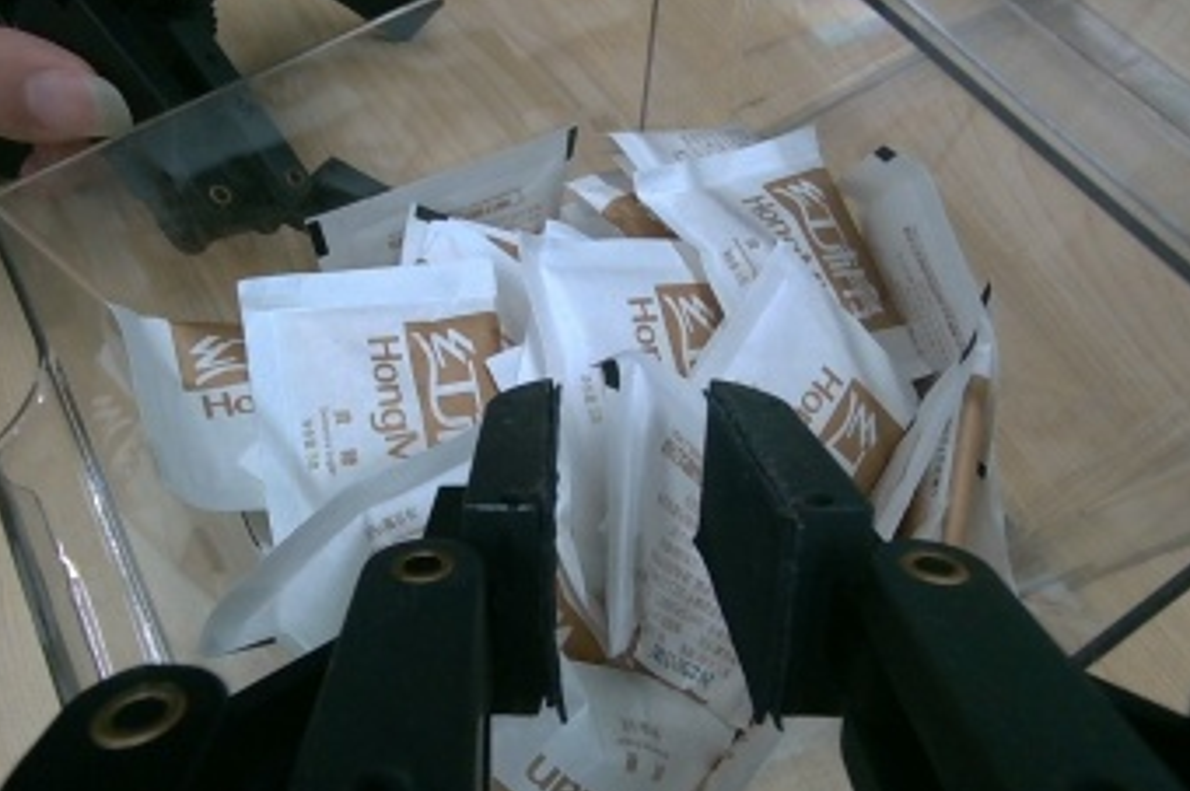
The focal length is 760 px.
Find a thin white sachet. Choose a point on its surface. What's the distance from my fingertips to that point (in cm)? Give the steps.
Where the fingertips would meet: at (626, 439), depth ≈ 11.2 cm
Thin white sachet: at (372, 341), depth ≈ 14.7 cm
Forward = object depth - fingertip depth = 14.7 - 11.2 = 3.5 cm
Right of the fingertips ≈ -4.6 cm
Down from the fingertips ≈ -1.7 cm
Straight-line distance = sqrt(forward^2 + right^2 + down^2) = sqrt(3.5^2 + (-4.6)^2 + (-1.7)^2) = 6.0 cm
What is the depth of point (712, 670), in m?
0.13
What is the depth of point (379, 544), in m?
0.12
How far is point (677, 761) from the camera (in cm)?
12.6
